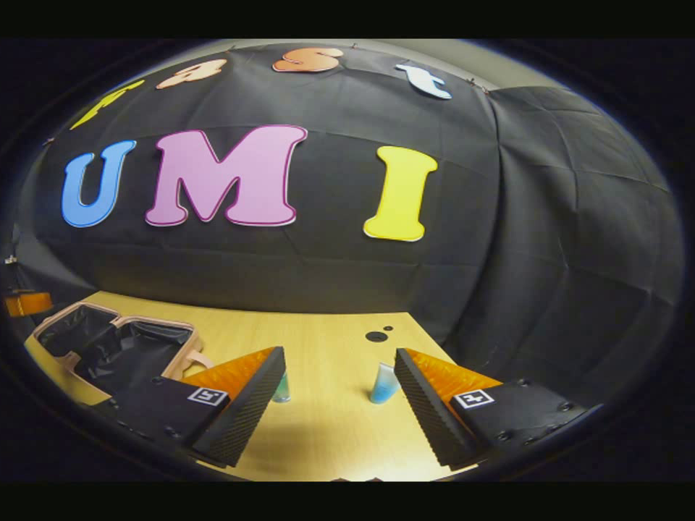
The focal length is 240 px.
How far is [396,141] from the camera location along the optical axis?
1.602 ft

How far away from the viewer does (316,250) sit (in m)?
0.539

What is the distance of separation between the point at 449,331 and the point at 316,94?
0.947 meters

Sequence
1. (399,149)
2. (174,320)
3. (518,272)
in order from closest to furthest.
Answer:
(174,320), (399,149), (518,272)

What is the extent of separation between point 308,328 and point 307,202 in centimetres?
35.2

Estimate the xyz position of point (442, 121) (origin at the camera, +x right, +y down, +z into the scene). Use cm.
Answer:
(27.1, -44.4, 49.6)

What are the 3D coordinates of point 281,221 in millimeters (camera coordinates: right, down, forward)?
(-146, -98, 491)

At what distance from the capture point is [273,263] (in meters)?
0.529

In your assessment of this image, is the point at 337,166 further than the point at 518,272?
No

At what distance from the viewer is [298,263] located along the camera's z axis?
0.544 metres

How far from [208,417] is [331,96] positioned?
0.625m

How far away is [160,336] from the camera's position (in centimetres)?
35.8

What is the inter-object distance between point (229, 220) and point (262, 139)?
220mm

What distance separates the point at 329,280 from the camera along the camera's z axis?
22.98 inches

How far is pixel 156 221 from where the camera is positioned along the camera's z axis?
1.336 ft

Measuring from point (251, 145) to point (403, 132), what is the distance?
36.5 cm

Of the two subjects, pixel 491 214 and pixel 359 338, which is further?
pixel 491 214

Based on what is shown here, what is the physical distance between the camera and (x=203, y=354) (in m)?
0.348

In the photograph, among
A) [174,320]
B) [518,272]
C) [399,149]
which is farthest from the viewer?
[518,272]

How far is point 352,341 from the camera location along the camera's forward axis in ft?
1.729

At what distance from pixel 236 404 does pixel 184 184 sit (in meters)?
0.535

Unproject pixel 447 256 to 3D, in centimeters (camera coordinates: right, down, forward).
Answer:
(29.2, -1.5, 63.3)
